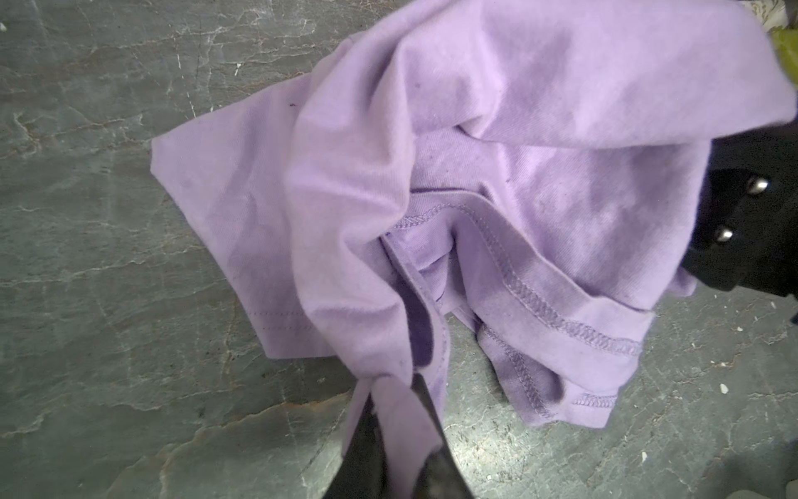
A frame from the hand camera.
Prompt: How far past the fingertips, in the pointing direction, is the cloth at (518, 151)? Tell me briefly.
Response: About 5.5cm, forward only.

Prompt: Horizontal alignment with the cloth at (518, 151) requires moving which way, left or right? Answer in a sentence.
Response: Pretty sure it's right.

